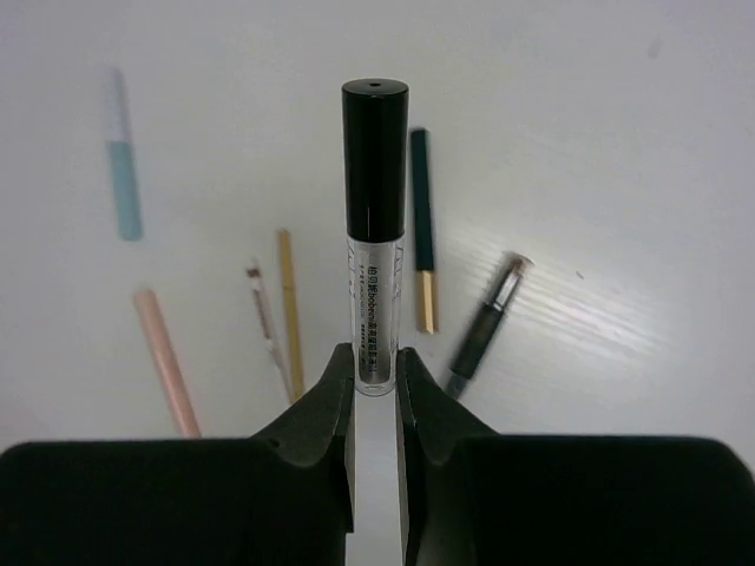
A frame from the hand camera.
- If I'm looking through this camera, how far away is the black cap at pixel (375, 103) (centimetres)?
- 8.5 cm.
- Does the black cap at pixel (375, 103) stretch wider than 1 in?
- Nope.
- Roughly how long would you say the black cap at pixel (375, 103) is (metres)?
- 0.033 m.
